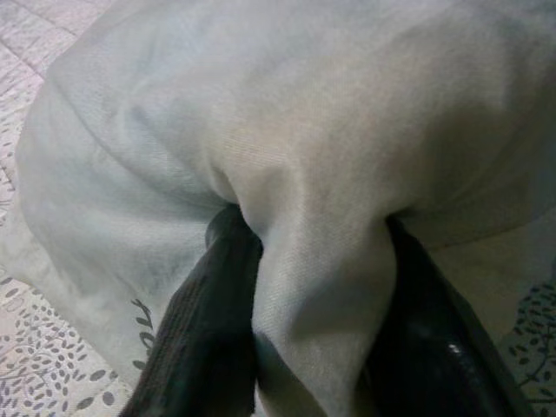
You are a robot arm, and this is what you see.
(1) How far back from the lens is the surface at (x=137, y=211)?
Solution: 10.7 centimeters
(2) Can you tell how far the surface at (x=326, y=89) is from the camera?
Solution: 6.2 centimeters
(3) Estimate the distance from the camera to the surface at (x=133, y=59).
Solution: 10.7 centimeters
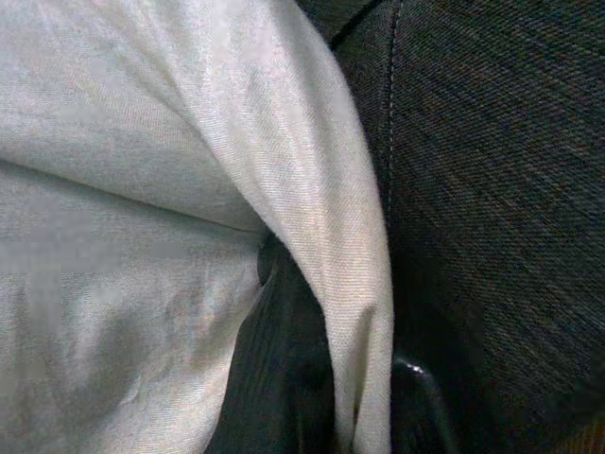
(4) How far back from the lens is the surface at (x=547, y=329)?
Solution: 6.6 centimeters
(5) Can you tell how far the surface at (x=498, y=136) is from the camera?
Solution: 6.4 centimeters
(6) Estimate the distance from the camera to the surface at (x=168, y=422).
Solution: 7.5 centimeters
